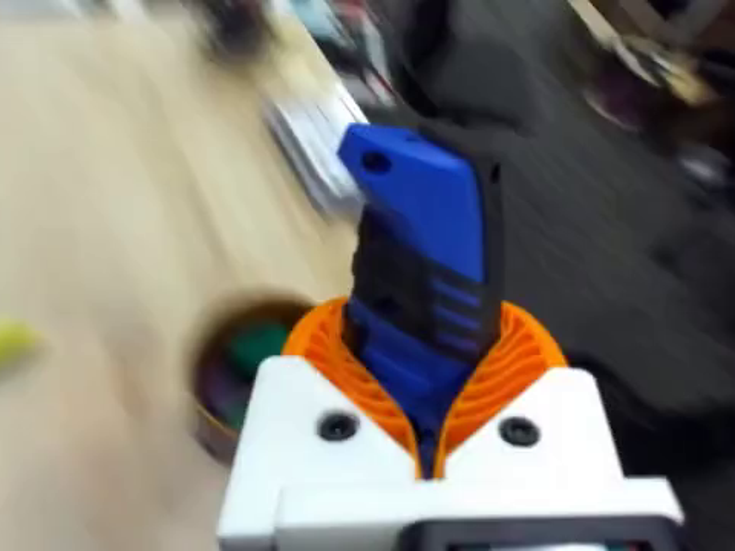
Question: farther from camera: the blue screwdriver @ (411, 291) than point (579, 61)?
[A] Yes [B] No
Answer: [B]

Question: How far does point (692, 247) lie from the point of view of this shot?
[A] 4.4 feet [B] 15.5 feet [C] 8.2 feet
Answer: [C]

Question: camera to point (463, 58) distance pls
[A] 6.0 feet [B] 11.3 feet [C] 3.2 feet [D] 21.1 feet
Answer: [A]

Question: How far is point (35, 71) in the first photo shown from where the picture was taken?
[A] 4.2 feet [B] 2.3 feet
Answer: [B]

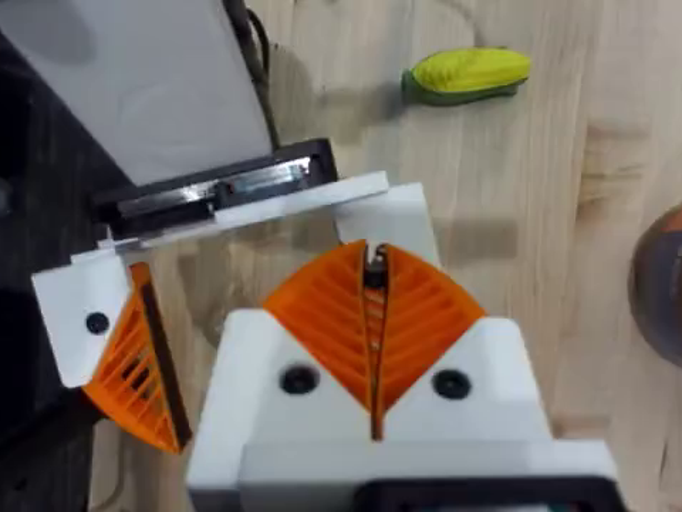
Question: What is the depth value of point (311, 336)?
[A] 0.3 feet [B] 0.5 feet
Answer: [B]

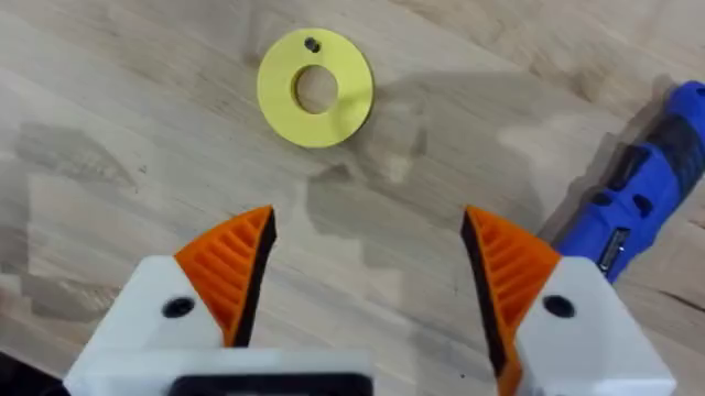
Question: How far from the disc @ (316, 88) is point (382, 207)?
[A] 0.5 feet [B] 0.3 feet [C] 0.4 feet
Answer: [C]

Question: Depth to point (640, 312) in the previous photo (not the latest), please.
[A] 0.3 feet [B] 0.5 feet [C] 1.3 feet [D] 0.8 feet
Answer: [C]

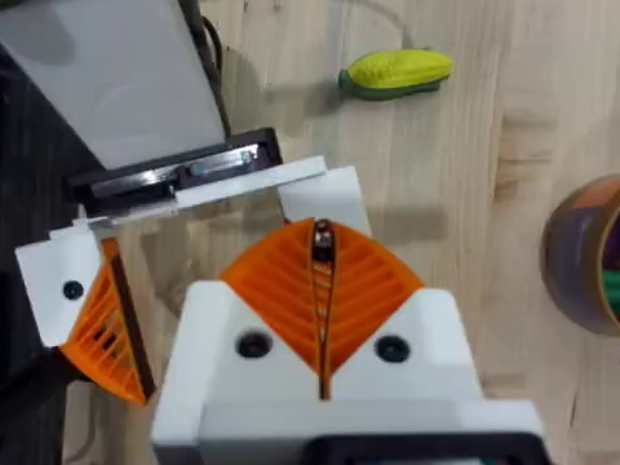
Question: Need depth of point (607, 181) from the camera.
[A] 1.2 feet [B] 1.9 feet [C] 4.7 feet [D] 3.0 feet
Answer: [A]

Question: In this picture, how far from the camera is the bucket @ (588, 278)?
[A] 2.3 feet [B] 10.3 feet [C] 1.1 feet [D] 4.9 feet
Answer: [C]

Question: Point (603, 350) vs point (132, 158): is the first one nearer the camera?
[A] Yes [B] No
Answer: [B]

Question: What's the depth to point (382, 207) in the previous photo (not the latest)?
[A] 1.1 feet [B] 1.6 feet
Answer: [A]

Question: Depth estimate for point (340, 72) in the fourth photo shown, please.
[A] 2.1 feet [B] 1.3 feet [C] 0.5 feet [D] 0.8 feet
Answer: [B]

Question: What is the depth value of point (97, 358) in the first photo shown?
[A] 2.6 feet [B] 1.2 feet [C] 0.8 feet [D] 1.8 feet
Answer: [D]

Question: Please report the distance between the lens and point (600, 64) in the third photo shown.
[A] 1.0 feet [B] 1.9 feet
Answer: [A]

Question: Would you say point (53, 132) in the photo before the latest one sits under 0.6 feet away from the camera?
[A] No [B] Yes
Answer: [A]

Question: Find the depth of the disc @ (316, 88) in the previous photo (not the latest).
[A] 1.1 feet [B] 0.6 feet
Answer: [A]

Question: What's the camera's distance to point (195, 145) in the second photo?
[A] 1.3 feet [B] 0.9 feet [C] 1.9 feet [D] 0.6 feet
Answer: [D]

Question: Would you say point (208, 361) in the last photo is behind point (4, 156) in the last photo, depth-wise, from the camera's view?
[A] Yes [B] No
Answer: [B]

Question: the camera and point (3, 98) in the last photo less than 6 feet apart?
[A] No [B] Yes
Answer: [B]

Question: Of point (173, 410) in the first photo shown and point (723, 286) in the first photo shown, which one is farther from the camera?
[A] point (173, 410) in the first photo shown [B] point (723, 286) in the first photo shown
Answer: [B]

